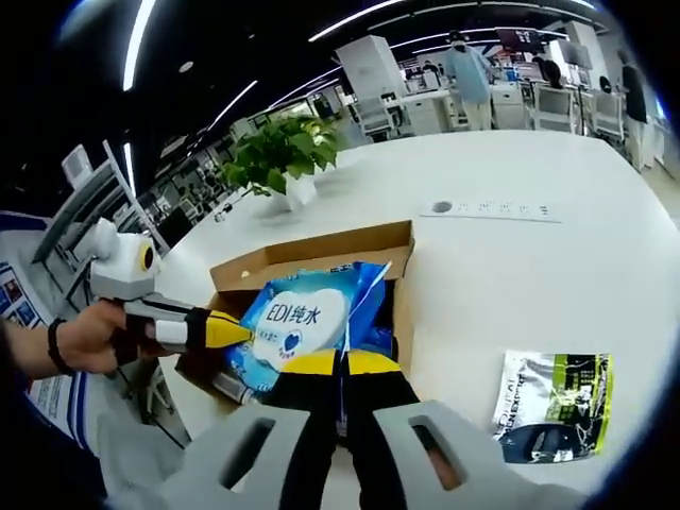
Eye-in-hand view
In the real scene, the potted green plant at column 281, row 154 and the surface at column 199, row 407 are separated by 61.8 centimetres, point to point.
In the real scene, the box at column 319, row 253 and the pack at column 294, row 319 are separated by 25.0 centimetres, point to point.
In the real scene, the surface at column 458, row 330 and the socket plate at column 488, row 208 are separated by 25.2 centimetres, point to point.
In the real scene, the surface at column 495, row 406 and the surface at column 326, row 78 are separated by 636.7 centimetres, point to point.
